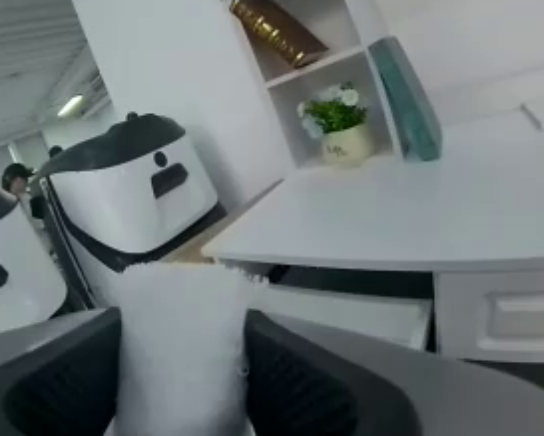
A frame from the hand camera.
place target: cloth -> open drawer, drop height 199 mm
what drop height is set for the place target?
The drop height is set to 199 mm.
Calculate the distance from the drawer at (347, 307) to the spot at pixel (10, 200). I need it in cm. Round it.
Going straight from the drawer at (347, 307) to the spot at pixel (10, 200) covers 84 cm.
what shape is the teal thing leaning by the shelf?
flat, rectangular slab
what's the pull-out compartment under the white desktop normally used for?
It's normally used for storing small items.
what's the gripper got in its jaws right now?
a white, fuzzy-looking cloth
